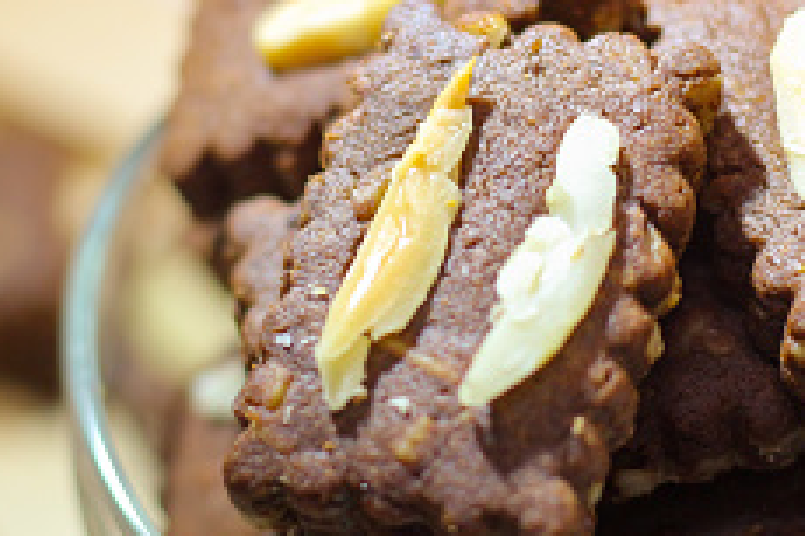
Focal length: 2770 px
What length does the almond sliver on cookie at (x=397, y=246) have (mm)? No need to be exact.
Estimated 24 millimetres.
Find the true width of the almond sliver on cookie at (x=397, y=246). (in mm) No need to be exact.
It measures about 5 millimetres.
